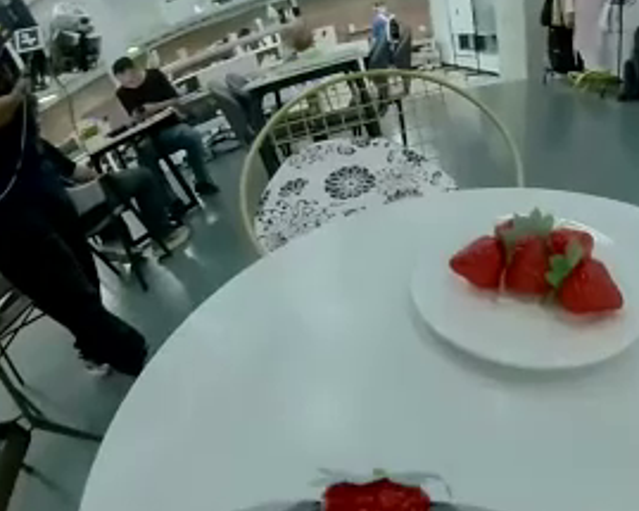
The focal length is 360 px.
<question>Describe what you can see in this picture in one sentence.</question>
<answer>A strawberry is at the bottom edge of the view over a round white table holding a white plate of strawberries, with a gold wire chair beyond it and people in the room behind.</answer>
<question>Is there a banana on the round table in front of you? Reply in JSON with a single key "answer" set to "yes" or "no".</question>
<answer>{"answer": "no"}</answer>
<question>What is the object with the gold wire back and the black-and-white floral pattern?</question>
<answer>A chair with a patterned seat</answer>
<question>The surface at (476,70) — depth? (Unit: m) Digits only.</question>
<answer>4.63</answer>
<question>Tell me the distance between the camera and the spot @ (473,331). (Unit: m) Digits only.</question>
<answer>0.18</answer>
